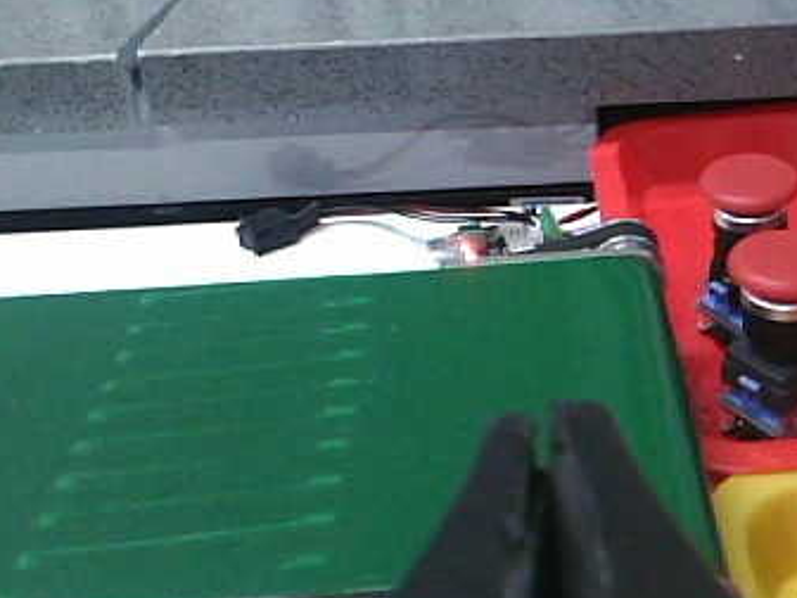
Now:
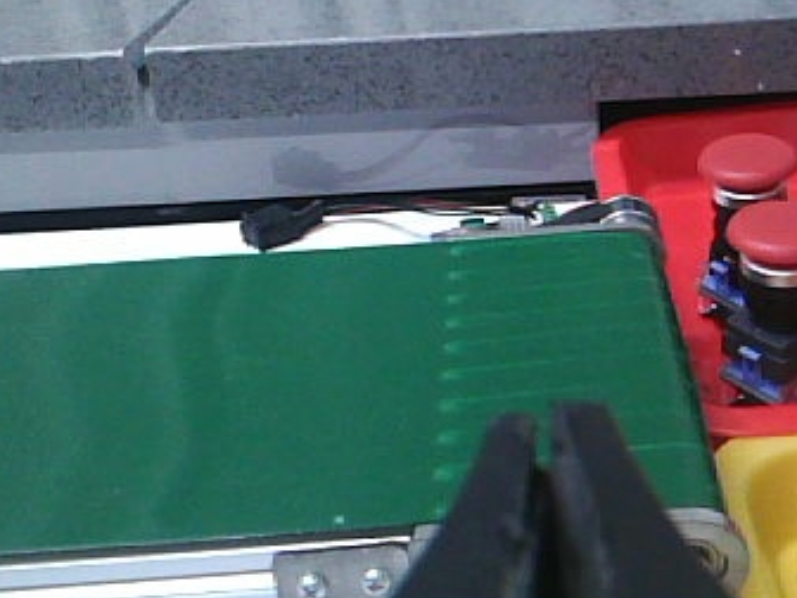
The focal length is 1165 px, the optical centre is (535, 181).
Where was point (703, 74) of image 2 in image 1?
[704, 79]
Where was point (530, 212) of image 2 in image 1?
[528, 218]
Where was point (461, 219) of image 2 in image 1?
[459, 225]
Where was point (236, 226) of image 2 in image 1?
[232, 228]
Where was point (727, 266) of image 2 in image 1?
[726, 288]
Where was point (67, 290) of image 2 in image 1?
[63, 319]
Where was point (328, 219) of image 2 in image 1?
[325, 221]
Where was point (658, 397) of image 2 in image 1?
[658, 447]
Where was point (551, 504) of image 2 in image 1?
on the gripper
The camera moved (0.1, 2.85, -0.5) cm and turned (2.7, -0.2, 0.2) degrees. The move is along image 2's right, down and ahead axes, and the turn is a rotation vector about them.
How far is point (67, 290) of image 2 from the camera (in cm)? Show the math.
Match in image 1: (63, 319)
Lens distortion: small
With the camera's turn undone = (63, 319) rotated by (-2.7, 0.2, -0.2) degrees = (65, 376)
Parallax in y = 376 - 290 = 86 px
Pixels from centre = 376 - 181 = 195 px
Depth = (focal length · move down - pixels from centre · move ahead) / parallax = (1165 · 2.85 - 195 · (-0.5)) / 86 = (3320.25 - (-97.5)) / 86 = 3417.75 / 86 = 39.7 cm
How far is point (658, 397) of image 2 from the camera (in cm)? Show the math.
Match in image 1: (658, 447)
Lens distortion: small
With the camera's turn undone = (658, 447) rotated by (-2.7, 0.2, -0.2) degrees = (665, 505)
Parallax in y = 505 - 397 = 108 px
Pixels from centre = 505 - 181 = 324 px
Depth = (focal length · move down - pixels from centre · move ahead) / parallax = (1165 · 2.85 - 324 · (-0.5)) / 108 = (3320.25 - (-162)) / 108 = 3482.25 / 108 = 32.2 cm
